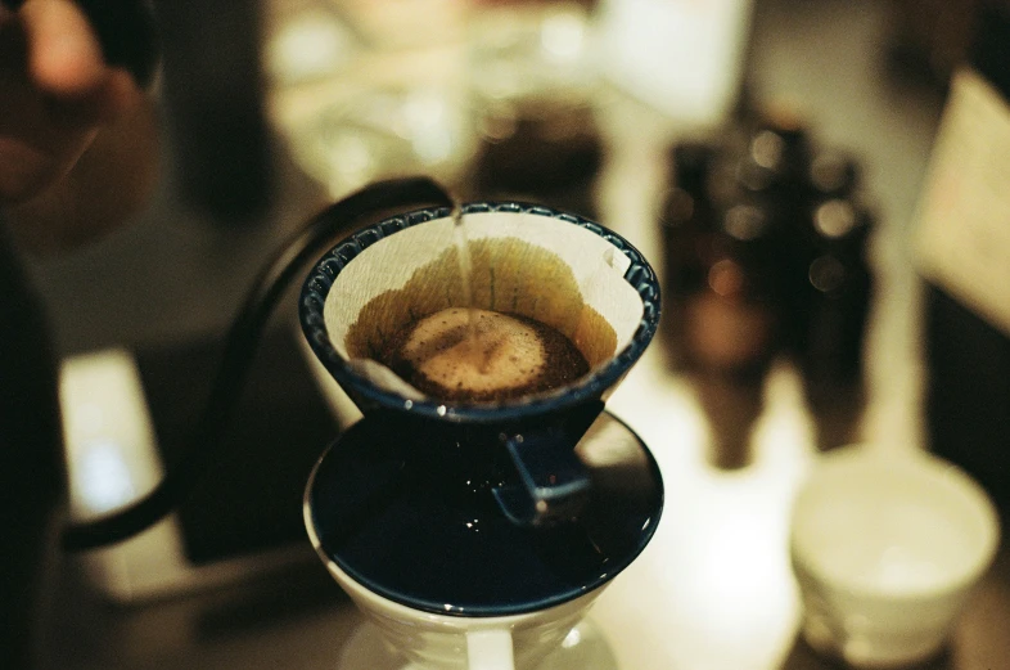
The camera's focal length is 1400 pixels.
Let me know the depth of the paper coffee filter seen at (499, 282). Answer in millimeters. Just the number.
464
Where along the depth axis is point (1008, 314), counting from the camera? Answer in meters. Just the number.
0.696
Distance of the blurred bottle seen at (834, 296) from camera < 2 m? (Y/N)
Y.
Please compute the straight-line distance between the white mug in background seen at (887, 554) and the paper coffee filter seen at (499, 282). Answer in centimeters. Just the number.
26.1
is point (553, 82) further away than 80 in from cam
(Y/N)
N.
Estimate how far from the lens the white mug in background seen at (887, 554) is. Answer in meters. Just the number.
0.623
